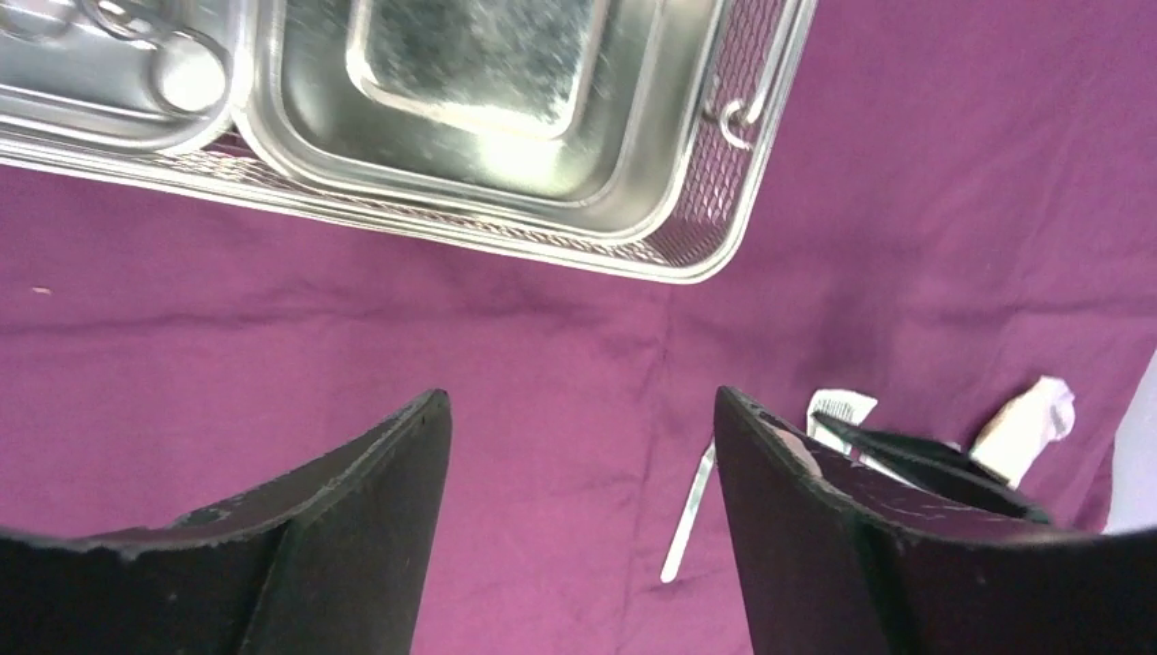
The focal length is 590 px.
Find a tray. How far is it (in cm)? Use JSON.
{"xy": [588, 183], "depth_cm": 27.2}
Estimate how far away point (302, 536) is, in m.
0.072
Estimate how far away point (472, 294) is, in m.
0.273
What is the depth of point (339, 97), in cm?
22.1
